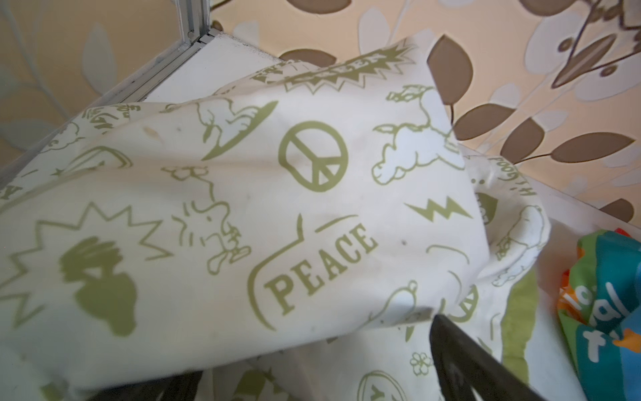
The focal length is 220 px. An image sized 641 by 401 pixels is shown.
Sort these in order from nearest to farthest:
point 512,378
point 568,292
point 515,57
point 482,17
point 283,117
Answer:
point 512,378 → point 283,117 → point 568,292 → point 482,17 → point 515,57

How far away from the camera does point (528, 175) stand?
1.635 feet

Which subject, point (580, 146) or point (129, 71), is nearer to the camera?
point (129, 71)

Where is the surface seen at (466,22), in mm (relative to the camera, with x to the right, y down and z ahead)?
(214, -243, 326)

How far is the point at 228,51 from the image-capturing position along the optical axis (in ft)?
1.12

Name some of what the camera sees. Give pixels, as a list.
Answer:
- fold printed PEACE (319, 264)

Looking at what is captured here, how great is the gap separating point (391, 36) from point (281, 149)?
1.209 ft

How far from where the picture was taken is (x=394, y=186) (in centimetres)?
9.2

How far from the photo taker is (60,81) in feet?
0.72

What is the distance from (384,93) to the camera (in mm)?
99

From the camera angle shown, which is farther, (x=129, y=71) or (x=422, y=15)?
(x=422, y=15)

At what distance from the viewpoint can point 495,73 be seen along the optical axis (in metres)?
0.37

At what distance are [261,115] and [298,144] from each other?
0.061 feet

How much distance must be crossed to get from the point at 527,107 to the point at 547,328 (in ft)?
1.11

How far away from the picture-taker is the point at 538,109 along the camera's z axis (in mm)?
397

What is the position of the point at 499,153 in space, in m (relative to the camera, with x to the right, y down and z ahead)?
(0.379, -0.092, 0.472)

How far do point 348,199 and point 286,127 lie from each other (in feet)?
0.12

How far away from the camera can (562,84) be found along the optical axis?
0.36m
